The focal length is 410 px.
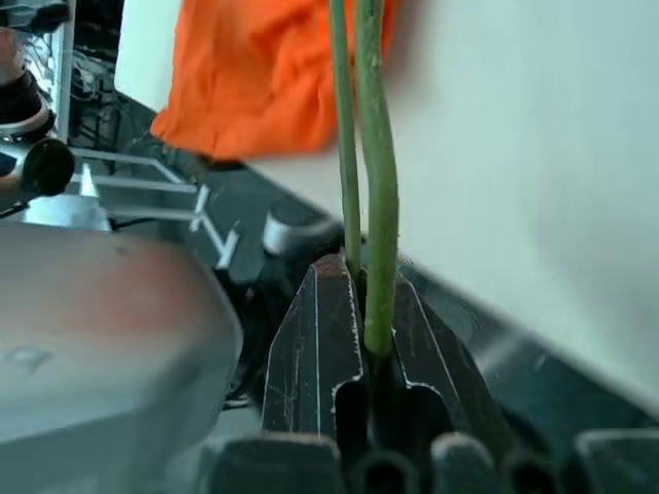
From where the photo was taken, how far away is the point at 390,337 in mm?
64

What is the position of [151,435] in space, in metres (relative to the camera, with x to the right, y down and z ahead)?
(-0.104, 0.116, 0.245)

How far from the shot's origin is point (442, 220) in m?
0.183

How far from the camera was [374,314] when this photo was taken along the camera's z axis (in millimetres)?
63

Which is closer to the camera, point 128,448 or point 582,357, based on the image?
point 582,357

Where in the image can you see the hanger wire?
[377,206]

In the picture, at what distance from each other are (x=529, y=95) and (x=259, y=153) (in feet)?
0.596

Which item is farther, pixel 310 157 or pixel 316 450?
pixel 310 157

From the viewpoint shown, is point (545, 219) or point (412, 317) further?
point (545, 219)

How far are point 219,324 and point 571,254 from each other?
0.227 m

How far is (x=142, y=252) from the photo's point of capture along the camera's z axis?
12.62 inches

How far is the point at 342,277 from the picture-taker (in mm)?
75

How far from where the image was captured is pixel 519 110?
0.155 m

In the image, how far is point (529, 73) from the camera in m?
0.152

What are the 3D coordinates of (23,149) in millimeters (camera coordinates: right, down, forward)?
(-316, -100, 423)

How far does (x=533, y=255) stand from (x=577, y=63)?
0.225 ft

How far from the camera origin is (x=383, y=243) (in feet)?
0.199
